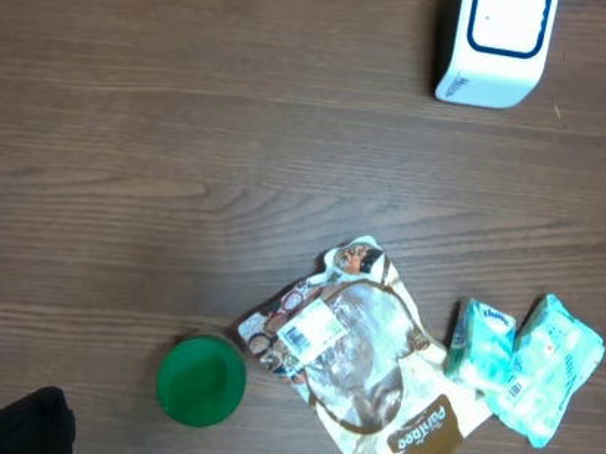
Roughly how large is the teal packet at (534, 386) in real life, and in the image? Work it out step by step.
Actual span ≈ 12.1 cm
Edges: (509, 427), (577, 320)
Apparent span = √((577 - 509)² + (427 - 320)²) = 127 px
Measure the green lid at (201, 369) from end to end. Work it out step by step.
Actual span ≈ 6.6 cm
Edges: (201, 336), (201, 426)
Apparent span = 426 - 336 = 90 px
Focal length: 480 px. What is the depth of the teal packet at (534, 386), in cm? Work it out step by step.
Depth = focal length · actual span / apparent span = 480 · 12.1 / 127 = 45.7 cm
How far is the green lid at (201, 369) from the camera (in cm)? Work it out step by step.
Depth = focal length · actual span / apparent span = 480 · 6.6 / 90 = 35.2 cm
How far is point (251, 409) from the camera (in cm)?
43.8
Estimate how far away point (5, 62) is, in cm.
43.7
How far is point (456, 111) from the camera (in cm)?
49.0
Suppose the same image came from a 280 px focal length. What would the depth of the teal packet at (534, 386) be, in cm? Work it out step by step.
Depth = focal length · actual span / apparent span = 280 · 12.1 / 127 = 26.7 cm
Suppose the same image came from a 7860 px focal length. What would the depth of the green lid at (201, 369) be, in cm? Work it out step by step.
Depth = focal length · actual span / apparent span = 7860 · 6.6 / 90 = 576.4 cm
